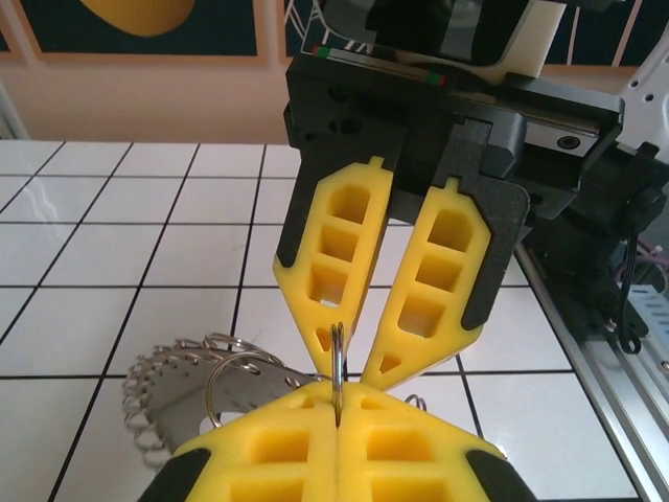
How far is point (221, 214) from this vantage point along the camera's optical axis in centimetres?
49.8

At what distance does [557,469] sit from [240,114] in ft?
1.98

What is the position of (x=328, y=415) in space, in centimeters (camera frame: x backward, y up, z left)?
(-7.5, -2.9, 0.1)

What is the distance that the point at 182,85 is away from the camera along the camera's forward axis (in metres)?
0.62

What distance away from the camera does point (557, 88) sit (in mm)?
118

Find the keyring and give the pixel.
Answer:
(167, 392)

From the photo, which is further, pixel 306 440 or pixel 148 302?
pixel 148 302

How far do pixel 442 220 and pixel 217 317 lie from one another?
312 millimetres

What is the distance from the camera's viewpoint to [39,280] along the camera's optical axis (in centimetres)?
41.1

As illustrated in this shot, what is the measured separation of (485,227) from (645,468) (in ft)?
1.01

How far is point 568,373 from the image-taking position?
13.88 inches

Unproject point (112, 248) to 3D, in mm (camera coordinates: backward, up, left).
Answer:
(-449, 5, 241)

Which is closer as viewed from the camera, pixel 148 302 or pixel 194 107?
pixel 148 302

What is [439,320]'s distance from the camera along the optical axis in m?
0.11

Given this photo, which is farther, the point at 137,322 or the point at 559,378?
the point at 137,322

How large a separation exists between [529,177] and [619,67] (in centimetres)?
64.9

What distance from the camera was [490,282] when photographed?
108mm

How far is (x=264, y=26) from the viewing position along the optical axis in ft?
1.88
